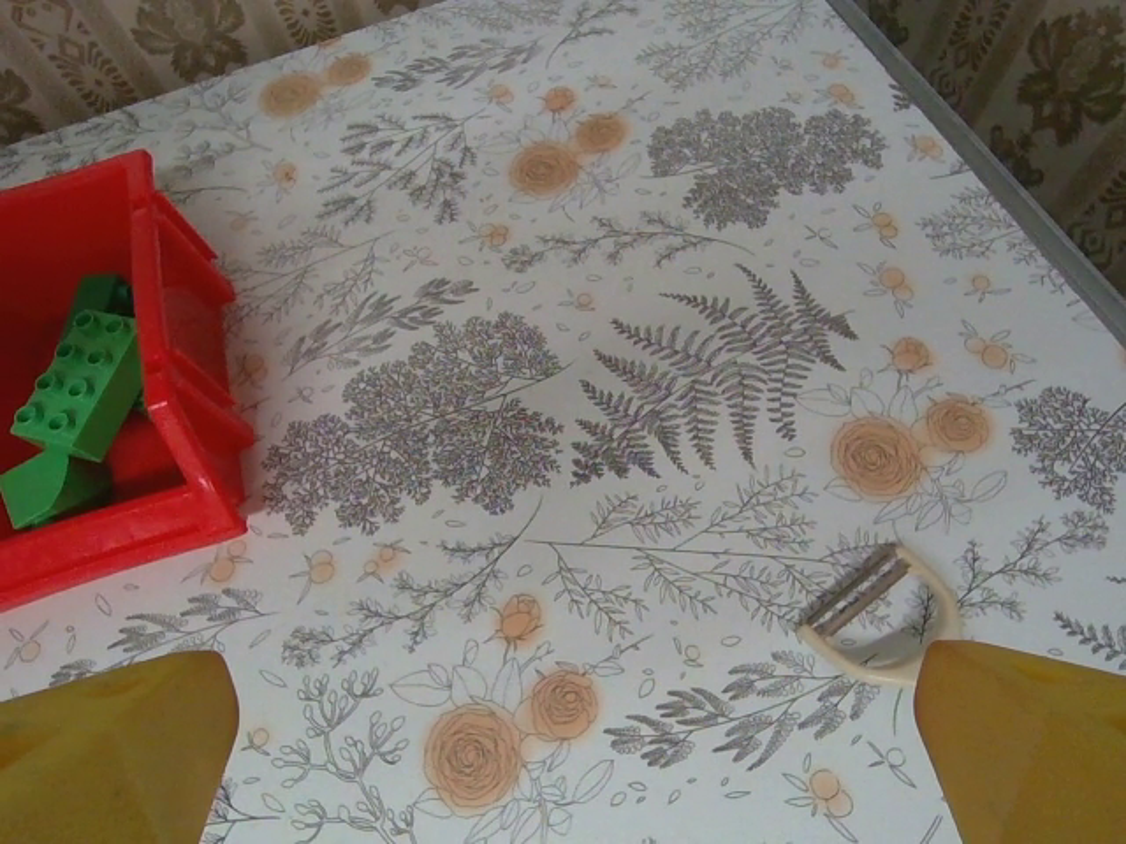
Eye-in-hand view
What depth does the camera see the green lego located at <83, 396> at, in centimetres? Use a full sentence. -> Seen from the camera, the green lego located at <83, 396> lies at a depth of 29.0 cm.
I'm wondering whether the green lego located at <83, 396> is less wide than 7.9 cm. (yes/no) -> yes
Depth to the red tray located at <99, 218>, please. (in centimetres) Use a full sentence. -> The estimated depth of the red tray located at <99, 218> from the camera is 33.0 cm.
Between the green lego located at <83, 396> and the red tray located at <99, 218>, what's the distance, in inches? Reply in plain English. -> Straight-line distance, the green lego located at <83, 396> to the red tray located at <99, 218>: 3.9 in.
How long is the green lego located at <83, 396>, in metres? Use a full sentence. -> Physically, the green lego located at <83, 396> is about 0.063 m in length.
